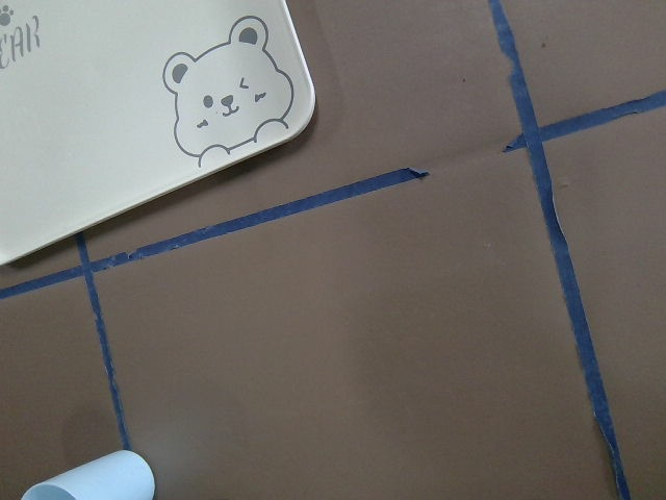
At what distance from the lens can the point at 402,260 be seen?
35.8cm

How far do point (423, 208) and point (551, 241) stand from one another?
89 millimetres

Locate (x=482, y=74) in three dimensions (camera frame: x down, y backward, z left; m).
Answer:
(-0.121, -0.336, -0.103)

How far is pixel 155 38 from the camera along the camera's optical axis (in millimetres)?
413

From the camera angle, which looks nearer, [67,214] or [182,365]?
[182,365]

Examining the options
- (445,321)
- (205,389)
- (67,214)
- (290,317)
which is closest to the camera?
(445,321)

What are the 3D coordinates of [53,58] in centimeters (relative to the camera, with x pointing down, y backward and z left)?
(-17.7, -44.8, 26.2)

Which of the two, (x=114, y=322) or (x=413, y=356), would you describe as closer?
(x=413, y=356)

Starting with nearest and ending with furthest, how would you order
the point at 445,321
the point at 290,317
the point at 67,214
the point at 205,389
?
the point at 445,321
the point at 290,317
the point at 205,389
the point at 67,214

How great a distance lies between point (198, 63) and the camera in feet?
1.316

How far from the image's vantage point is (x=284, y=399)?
39.2 centimetres

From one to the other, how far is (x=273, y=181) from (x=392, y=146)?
100 millimetres

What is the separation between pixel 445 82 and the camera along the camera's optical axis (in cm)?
34.3

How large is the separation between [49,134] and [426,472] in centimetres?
44.4

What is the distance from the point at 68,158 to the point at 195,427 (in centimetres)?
27.2

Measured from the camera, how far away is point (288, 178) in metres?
0.382

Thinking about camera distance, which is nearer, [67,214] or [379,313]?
[379,313]

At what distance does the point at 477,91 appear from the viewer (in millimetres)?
337

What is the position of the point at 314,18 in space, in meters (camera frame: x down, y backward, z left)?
(-0.177, -0.370, 0.015)

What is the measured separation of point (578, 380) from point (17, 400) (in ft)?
1.676

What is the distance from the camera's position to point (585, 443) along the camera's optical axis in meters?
0.326

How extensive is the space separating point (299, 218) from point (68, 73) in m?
0.265

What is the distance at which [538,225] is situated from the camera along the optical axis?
1.079 ft
